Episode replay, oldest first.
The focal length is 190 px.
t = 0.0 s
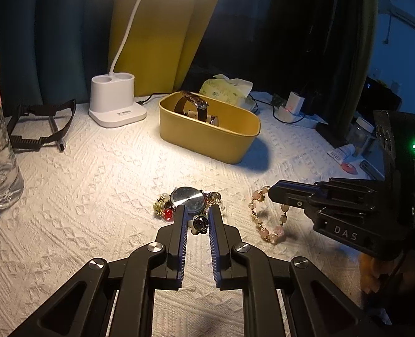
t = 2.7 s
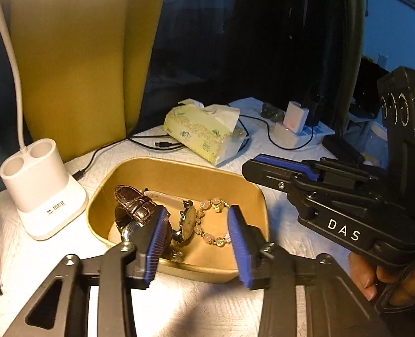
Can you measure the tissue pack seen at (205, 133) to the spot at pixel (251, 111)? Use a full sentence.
In the real scene, the tissue pack seen at (205, 133) and the spot at pixel (251, 111) are separated by 0.274 meters, point to point.

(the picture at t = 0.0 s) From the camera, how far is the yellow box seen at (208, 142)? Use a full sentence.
Relative to the camera, the yellow box seen at (208, 142) sits at a depth of 0.279 meters.

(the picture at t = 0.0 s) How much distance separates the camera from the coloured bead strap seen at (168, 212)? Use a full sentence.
Along the camera's viewing axis, the coloured bead strap seen at (168, 212) is 0.190 meters out.

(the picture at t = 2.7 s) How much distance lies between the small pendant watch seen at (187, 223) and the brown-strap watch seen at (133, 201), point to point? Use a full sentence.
A straight line from the small pendant watch seen at (187, 223) to the brown-strap watch seen at (133, 201) would be 0.067 meters long.

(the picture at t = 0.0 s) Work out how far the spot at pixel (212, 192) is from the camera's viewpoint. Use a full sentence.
The depth of the spot at pixel (212, 192) is 0.232 meters.

